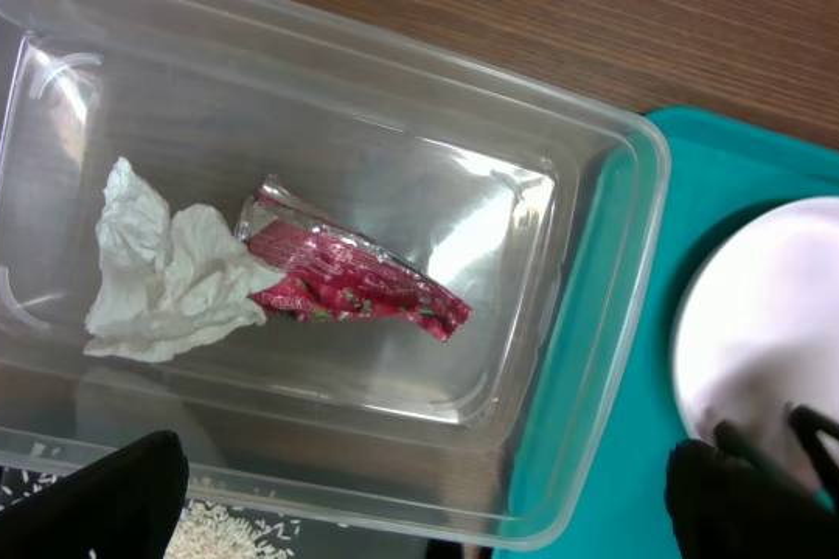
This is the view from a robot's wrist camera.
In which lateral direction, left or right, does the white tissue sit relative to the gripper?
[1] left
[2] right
1
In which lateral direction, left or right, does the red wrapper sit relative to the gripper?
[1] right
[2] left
2
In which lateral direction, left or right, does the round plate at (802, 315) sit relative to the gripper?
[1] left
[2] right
2
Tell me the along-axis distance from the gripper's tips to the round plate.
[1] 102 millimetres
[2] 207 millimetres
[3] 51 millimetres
2
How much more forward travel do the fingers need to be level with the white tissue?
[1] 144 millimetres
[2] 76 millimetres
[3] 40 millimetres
1
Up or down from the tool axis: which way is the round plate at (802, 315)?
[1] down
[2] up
1
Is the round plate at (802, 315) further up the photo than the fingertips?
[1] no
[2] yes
2
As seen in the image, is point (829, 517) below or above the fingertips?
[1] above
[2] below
2
